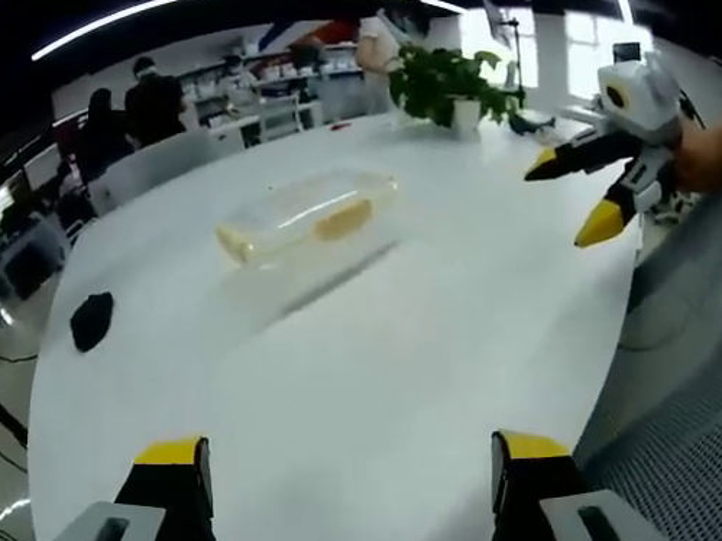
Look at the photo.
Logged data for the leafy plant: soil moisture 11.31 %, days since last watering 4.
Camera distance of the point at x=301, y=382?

20.9 cm.

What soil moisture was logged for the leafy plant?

11.31 %

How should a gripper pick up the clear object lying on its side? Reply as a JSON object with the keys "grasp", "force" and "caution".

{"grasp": "close the fingers across the middle of its body", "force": "gentle", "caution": "it may roll or slip, and its clear sides can be hard to see"}

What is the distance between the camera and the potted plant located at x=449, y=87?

69.7 cm.

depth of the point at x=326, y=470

15.3 cm.

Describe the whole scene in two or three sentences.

A clear bottle-shaped object with yellowish parts lies on its side on a white tabletop, with a small black item to its left and a leafy potted plant at the far edge. Yellow-tipped gripper fingers show at the bottom, and another yellow-tipped gripper reaches in from the right. Behind the table are people, shelves and bright windows.

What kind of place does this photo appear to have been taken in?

A busy indoor office or lab

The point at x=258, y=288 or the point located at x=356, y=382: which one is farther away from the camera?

The point at x=258, y=288.

